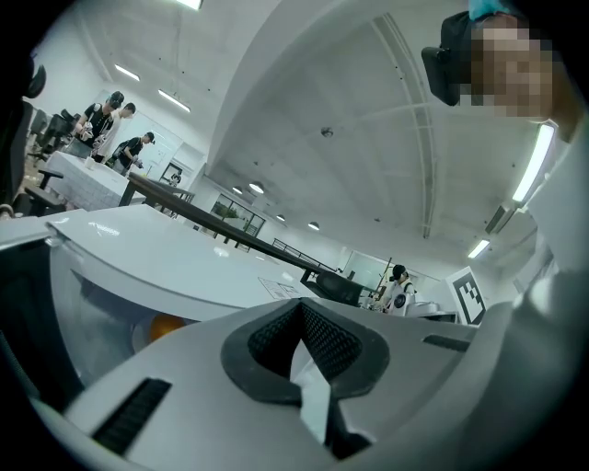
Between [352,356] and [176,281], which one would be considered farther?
[176,281]

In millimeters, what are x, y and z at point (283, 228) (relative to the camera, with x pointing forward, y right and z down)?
(5445, -497, -175)

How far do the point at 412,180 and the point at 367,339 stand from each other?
354.3 cm

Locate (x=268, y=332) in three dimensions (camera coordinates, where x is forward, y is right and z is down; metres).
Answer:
(0.071, -0.017, 0.059)

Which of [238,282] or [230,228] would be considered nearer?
[238,282]

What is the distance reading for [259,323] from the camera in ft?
0.230

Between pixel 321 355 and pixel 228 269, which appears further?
pixel 228 269

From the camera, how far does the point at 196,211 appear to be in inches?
25.42

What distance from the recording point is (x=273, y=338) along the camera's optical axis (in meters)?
0.075

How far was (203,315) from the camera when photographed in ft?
0.369

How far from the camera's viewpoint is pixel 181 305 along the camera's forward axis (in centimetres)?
9.9

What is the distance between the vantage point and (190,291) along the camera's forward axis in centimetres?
10.7

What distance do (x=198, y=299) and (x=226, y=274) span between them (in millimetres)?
81

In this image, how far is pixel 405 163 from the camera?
2095mm

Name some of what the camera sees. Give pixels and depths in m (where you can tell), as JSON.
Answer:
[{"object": "white ceiling", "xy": [351, 120]}, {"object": "dark railing", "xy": [211, 220], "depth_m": 0.699}]

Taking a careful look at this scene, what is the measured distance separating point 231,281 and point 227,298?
0.153 ft

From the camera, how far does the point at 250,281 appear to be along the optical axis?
208mm
